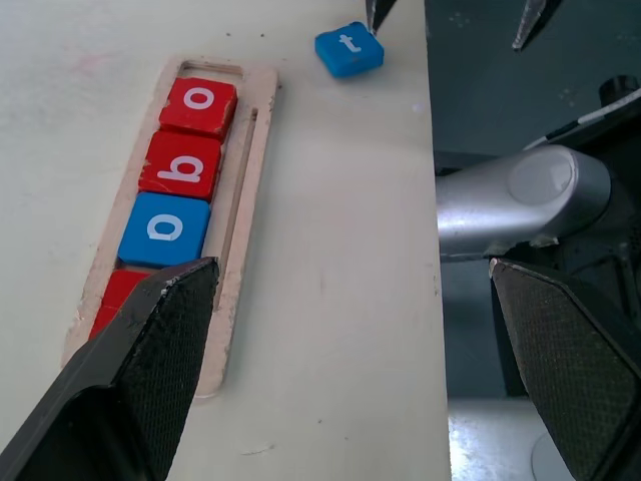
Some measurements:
Depth-wise, the spot at (516, 196) or the spot at (371, 439): which comes first?
(A) the spot at (516, 196) (B) the spot at (371, 439)
Answer: (B)
Need depth of the spot at (224, 463) from the camera.
(A) 237mm (B) 705mm (C) 409mm (D) 138mm
Answer: (D)
Can you tell how far the spot at (406, 421) is from the camera?
(A) 322mm (B) 71mm (C) 151mm
Answer: (C)
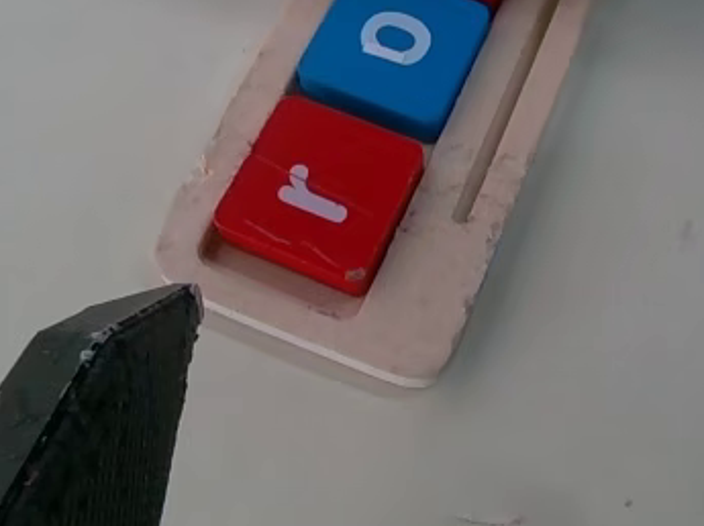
Need depth of the spot at (439, 82) from the camera.
(A) 99mm (B) 157mm
Answer: (B)
Can you tell how far the spot at (580, 382) is from the camera?
(A) 103mm (B) 73mm (C) 144mm
Answer: (C)
